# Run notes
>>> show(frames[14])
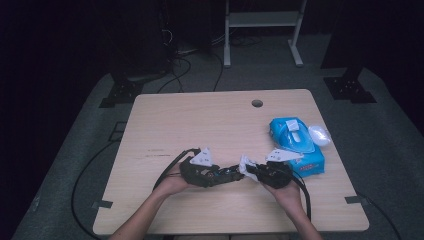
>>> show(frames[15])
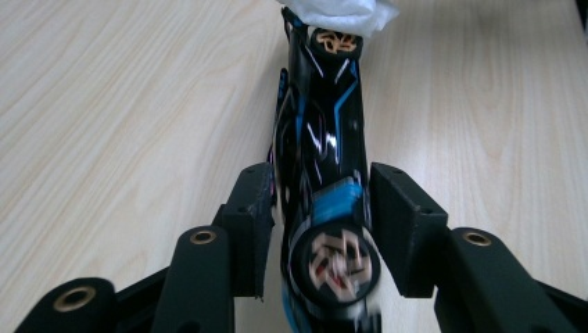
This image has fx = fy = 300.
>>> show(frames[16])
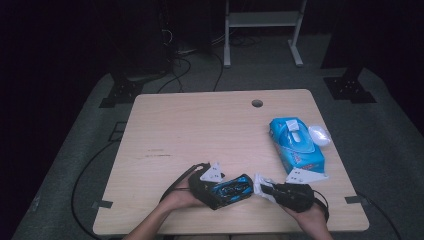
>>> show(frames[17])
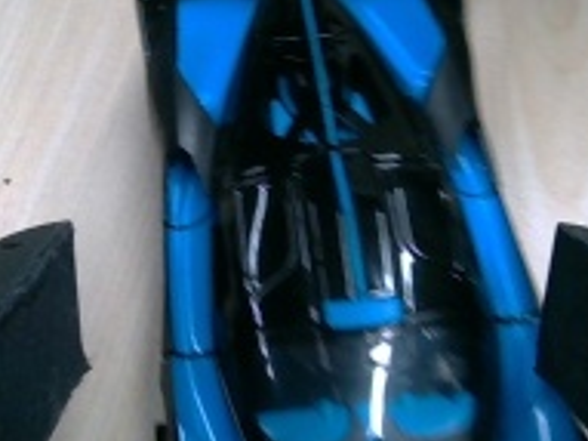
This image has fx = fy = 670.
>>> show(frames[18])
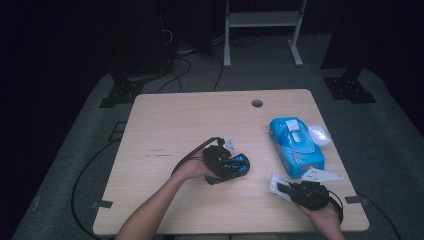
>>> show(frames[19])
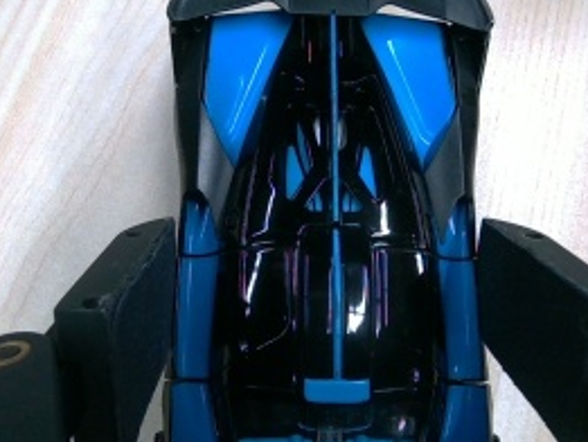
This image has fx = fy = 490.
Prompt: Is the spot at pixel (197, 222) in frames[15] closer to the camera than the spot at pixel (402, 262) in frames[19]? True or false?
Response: false

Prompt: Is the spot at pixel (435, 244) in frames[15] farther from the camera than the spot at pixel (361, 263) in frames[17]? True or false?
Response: false

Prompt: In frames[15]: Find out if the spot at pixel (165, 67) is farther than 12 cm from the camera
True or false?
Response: true

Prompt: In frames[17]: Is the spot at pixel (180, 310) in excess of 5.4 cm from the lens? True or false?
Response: true

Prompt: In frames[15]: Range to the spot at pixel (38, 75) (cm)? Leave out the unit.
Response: 21.0

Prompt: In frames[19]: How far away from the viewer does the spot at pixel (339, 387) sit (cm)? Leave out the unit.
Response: 8.0

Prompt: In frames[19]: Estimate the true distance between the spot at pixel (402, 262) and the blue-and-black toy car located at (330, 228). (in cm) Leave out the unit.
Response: 1.4

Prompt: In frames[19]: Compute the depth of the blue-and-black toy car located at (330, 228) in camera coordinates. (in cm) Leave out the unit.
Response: 8.5

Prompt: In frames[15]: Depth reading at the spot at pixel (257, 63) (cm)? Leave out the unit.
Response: 20.9

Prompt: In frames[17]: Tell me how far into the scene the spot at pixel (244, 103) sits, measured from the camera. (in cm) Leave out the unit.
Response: 11.5

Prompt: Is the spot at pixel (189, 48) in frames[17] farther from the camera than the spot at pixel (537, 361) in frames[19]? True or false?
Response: true

